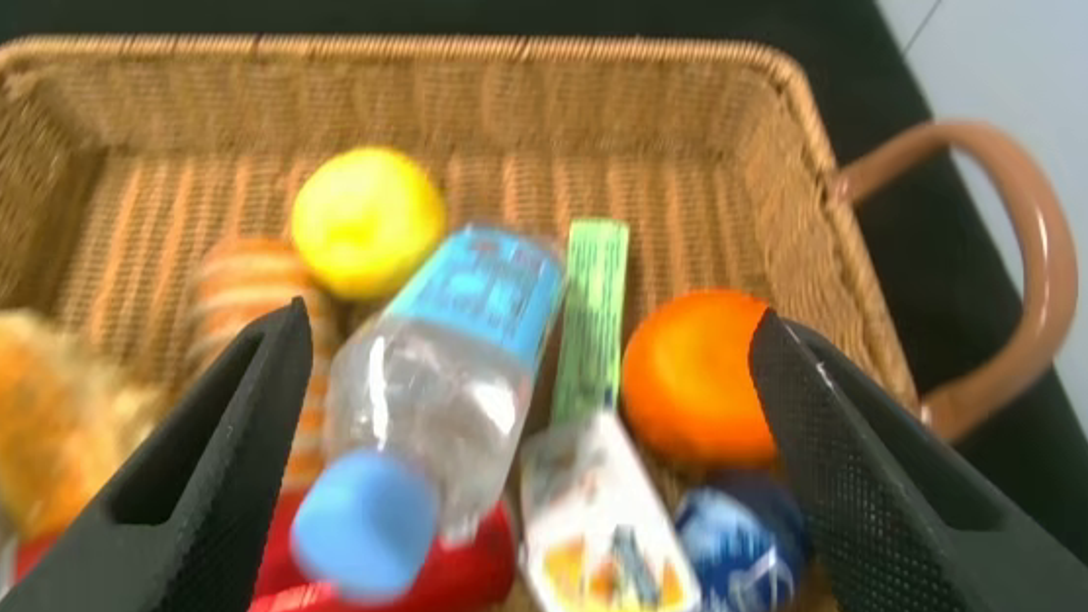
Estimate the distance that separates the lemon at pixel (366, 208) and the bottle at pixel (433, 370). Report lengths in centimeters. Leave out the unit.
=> 10.9
